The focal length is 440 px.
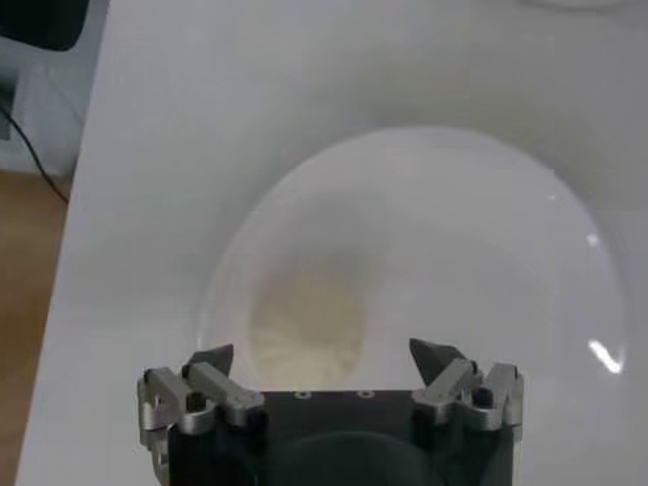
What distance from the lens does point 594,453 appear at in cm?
36.7

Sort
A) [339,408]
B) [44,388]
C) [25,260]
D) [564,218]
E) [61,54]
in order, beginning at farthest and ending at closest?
1. [25,260]
2. [61,54]
3. [564,218]
4. [44,388]
5. [339,408]

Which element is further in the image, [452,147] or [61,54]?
[61,54]

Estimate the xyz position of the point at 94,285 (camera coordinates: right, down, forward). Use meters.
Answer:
(-0.157, 0.029, 0.290)

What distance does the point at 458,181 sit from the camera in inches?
12.79

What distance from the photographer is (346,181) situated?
1.021 feet

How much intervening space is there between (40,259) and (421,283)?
2.916ft

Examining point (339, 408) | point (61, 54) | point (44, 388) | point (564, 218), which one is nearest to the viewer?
point (339, 408)

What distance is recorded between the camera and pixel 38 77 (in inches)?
29.38

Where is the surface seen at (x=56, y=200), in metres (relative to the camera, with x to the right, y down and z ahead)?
(-0.568, -0.091, 0.899)

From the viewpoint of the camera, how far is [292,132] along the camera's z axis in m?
0.312

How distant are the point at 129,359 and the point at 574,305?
336mm

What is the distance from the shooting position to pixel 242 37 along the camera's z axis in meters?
0.304

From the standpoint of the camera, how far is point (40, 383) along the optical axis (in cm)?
28.5

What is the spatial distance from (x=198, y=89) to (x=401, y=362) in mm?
246

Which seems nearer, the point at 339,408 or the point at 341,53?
the point at 339,408

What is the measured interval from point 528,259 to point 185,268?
257mm

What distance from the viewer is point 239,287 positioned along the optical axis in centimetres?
30.4

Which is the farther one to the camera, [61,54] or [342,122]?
[61,54]

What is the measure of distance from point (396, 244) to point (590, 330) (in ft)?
0.573

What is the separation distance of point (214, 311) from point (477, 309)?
19.7 centimetres

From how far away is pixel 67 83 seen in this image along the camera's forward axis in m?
0.761

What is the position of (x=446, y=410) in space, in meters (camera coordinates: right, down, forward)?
(0.042, 0.058, 0.152)
